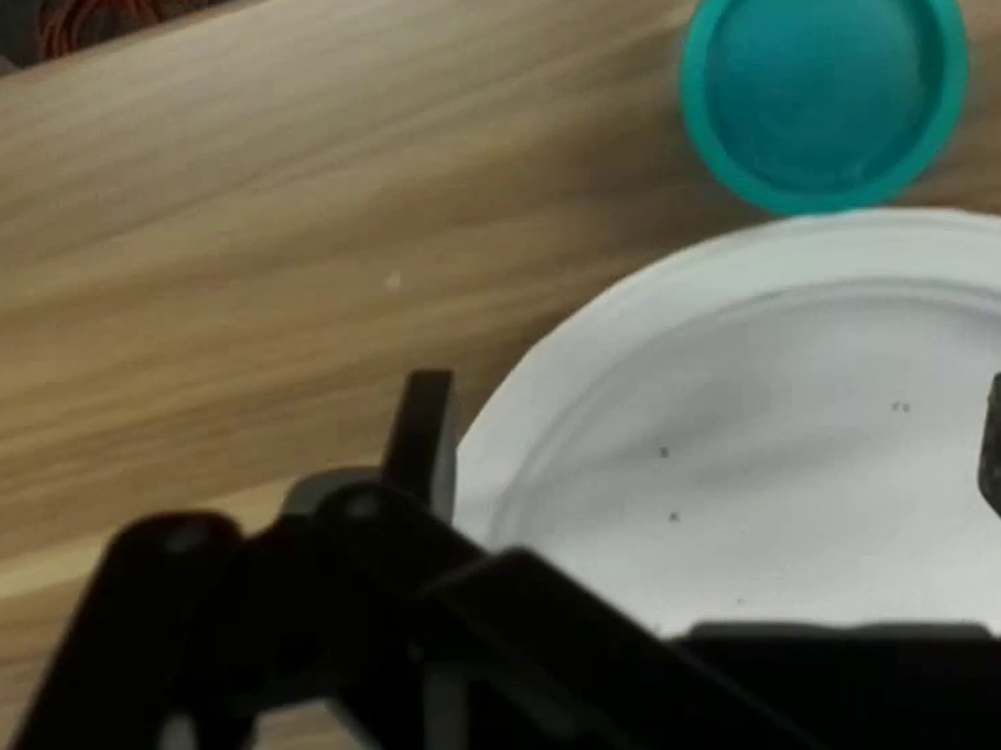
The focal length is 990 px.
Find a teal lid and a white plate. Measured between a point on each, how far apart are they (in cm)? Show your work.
Teal lid: at (823, 49), depth ≈ 17.9 cm
White plate: at (722, 443), depth ≈ 25.3 cm
Difference across the image ≈ 8.5 cm
Depth difference = 25.3 - 17.9 = 7.4 cm
Distance = sqrt(difference across the image^2 + depth difference^2) = sqrt(8.5^2 + 7.4^2) = 11.3 cm
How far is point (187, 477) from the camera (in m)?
0.265
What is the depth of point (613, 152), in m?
0.237
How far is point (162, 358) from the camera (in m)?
0.256
